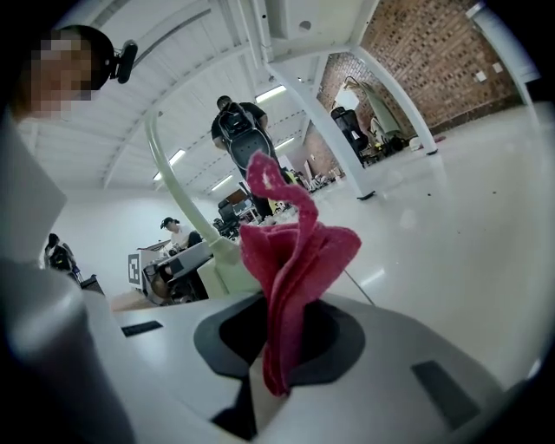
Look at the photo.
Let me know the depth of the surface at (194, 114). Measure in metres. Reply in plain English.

Somewhere near 2.12 meters.

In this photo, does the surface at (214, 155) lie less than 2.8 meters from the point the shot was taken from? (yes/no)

No

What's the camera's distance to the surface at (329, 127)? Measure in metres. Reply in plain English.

Maybe 0.37 meters.

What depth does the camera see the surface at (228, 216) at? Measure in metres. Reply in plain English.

Around 3.47 meters.

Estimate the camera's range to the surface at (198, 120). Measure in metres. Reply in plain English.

Its depth is about 2.34 meters.

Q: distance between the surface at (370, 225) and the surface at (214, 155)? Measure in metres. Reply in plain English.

Approximately 5.14 meters.

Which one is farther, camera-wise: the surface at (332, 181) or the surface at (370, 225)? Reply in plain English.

The surface at (332, 181) lies farther out.

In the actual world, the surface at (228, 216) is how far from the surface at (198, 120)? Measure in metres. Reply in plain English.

Somewhere around 2.57 meters.

